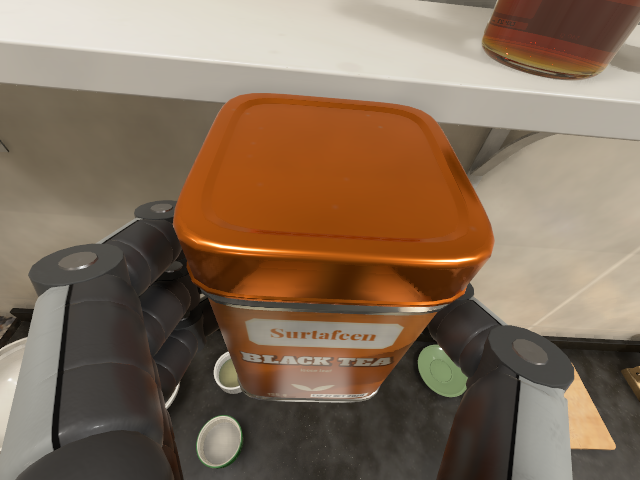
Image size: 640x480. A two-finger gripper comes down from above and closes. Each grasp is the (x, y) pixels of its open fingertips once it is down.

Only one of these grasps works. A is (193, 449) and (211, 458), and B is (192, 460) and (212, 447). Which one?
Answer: B

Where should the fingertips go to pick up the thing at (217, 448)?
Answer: [[201, 469], [246, 446]]

